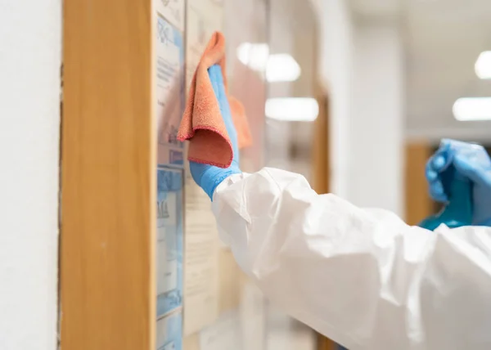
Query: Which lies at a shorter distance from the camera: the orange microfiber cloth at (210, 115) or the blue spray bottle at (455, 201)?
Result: The orange microfiber cloth.
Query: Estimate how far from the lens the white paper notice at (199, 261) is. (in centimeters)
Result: Roughly 128.3 centimeters.
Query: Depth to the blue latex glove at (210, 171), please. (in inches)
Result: Roughly 43.4 inches.
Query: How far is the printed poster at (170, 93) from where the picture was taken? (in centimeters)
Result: Roughly 115.8 centimeters.
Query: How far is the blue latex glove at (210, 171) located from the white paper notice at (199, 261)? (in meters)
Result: Roughly 0.229 meters.
